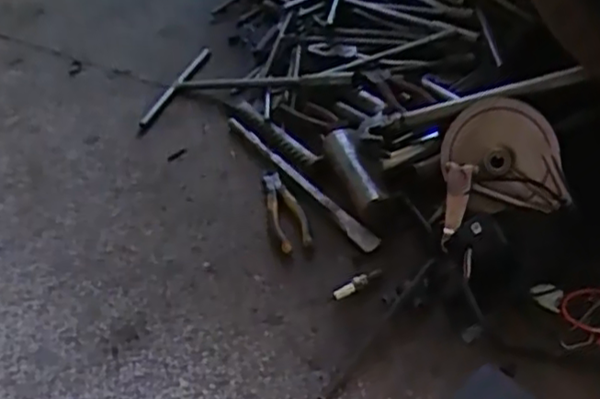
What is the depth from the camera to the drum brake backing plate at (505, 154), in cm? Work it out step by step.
Edge pixels: (440, 164), (562, 165)
Actual size across the line of sight ≈ 13.5 cm
Size in the image = √((562 - 440)² + (165 - 164)²) = 122 px
Focal length ≈ 690 px
Distance from the camera = focal length × actual size / size in the image = 690 × 13.5 / 122 = 76.4 cm
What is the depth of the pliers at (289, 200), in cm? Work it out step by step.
Edge pixels: (272, 171), (305, 247)
Actual size across the line of sight ≈ 10.2 cm
Size in the image = √((305 - 272)² + (247 - 171)²) = 83 px
Distance from the camera = focal length × actual size / size in the image = 690 × 10.2 / 83 = 84.8 cm
